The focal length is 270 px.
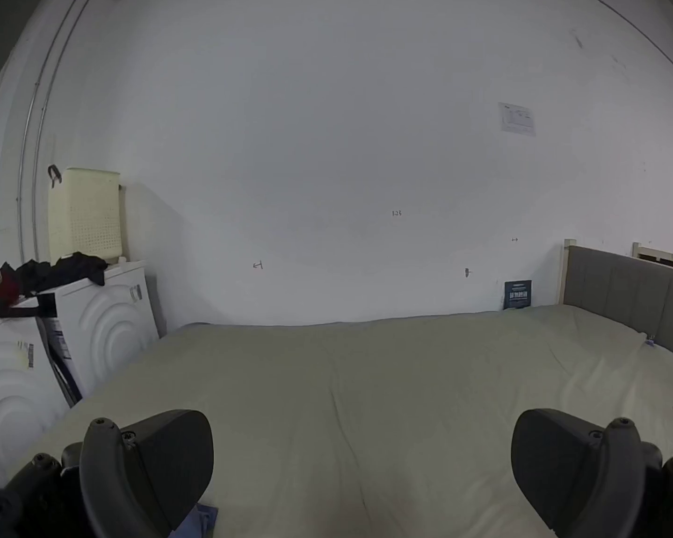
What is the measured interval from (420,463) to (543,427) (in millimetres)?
458

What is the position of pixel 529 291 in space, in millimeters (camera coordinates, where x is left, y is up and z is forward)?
(-1006, -108, 1145)

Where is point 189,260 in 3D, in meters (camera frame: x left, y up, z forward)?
(0.743, 0.052, 1.223)

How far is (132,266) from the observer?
1.030m

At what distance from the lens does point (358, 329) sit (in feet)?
3.425

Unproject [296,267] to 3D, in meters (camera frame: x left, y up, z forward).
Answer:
(0.182, 0.007, 1.195)

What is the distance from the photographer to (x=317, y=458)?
1.386ft

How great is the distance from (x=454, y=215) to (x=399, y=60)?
2.673 feet

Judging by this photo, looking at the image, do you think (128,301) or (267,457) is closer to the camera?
(267,457)

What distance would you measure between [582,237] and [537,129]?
663 mm

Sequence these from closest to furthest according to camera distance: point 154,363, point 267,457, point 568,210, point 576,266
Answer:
point 267,457 → point 154,363 → point 576,266 → point 568,210

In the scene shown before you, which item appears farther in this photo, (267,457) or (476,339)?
(476,339)

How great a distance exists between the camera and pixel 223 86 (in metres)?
1.067

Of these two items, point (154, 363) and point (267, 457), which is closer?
point (267, 457)

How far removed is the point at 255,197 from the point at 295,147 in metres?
0.289

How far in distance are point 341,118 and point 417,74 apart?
43.9cm

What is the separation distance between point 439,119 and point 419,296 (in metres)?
0.841

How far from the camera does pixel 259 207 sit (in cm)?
116.1

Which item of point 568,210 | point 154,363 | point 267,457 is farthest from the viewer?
point 568,210

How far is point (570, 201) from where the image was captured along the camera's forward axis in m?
1.046

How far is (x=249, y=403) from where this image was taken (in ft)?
1.975

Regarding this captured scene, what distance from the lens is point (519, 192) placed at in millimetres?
1069

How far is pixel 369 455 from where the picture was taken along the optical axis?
419 mm
